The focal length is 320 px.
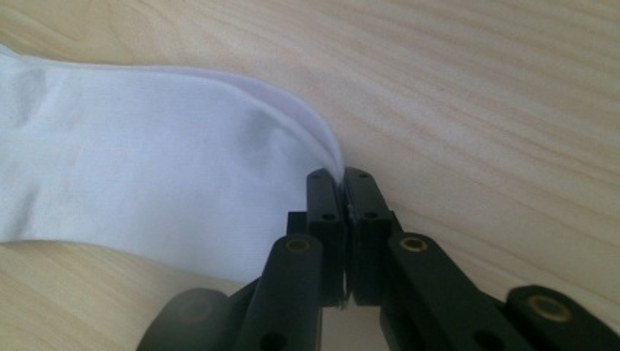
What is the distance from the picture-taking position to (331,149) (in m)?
0.118

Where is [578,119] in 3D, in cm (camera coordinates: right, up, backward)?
(10.3, 2.1, -12.1)

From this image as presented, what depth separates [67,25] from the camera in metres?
0.155

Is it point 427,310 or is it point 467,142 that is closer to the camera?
point 427,310

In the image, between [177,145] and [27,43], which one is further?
[27,43]

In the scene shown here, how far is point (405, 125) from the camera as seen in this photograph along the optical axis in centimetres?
13.1

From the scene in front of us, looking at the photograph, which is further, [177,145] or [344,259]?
[177,145]

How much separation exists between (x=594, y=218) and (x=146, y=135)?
18.1 cm

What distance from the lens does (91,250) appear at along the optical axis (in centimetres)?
15.6

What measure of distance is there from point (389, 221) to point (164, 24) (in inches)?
5.44

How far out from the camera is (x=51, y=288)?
160mm

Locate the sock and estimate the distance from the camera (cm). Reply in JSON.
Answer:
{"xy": [145, 168], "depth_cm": 13.4}

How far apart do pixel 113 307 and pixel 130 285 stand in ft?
0.050

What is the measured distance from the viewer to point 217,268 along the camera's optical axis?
131 mm

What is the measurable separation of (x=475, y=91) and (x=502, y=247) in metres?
0.063

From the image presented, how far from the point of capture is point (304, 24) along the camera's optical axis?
0.136m

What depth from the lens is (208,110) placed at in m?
0.125

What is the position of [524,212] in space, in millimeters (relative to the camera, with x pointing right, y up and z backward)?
(85, -15, -125)
